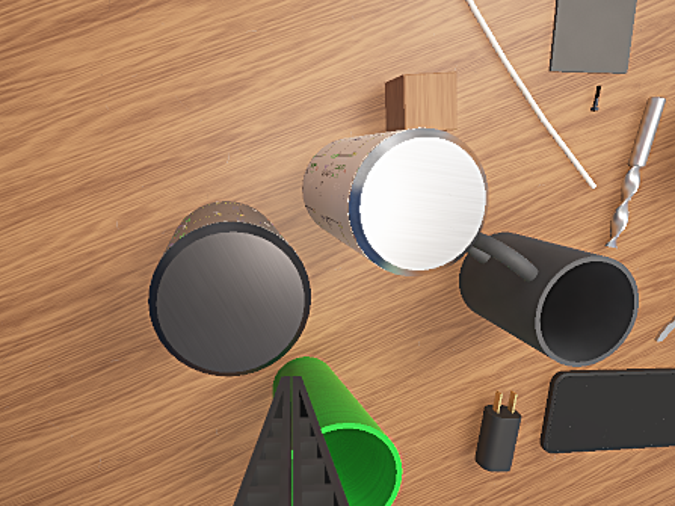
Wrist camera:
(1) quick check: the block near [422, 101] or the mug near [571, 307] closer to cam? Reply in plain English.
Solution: Of the block near [422, 101] and the mug near [571, 307], the lower depth value goes to the block.
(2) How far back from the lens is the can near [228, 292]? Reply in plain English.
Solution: In camera coordinates, the can near [228, 292] has a depth of 20.9 cm.
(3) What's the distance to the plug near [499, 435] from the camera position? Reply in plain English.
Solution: The camera sees the plug near [499, 435] at a depth of 37.3 cm.
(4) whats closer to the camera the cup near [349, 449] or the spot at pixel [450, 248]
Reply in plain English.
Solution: Out of the cup near [349, 449] and the spot at pixel [450, 248], closest to the camera is the spot at pixel [450, 248].
